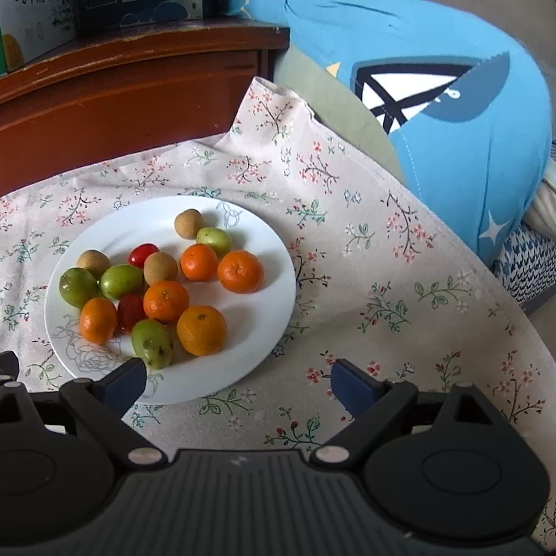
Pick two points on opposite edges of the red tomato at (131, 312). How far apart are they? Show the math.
True size ≈ 2.0 cm
Opposite edges: (117, 316), (144, 310)
Size in the image = sqrt((144 - 117)^2 + (316 - 310)^2) = 28 px
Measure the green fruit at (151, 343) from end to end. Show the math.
True size ≈ 3.3 cm
Opposite edges: (151, 319), (153, 369)
Size in the image = sqrt((153 - 151)^2 + (369 - 319)^2) = 50 px
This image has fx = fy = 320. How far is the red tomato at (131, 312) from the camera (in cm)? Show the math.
Distance from the camera = focal length * true size / size in the image = 320 * 2.0 / 28 = 22.9 cm
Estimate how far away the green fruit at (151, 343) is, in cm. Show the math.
Distance from the camera = focal length * true size / size in the image = 320 * 3.3 / 50 = 21.1 cm
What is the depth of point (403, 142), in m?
0.19
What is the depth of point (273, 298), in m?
0.24
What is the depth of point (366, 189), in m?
0.24
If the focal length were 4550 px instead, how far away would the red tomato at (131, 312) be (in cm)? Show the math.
Distance from the camera = focal length * true size / size in the image = 4550 * 2.0 / 28 = 325.0 cm
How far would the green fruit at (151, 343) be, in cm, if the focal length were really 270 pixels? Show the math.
Distance from the camera = focal length * true size / size in the image = 270 * 3.3 / 50 = 17.8 cm
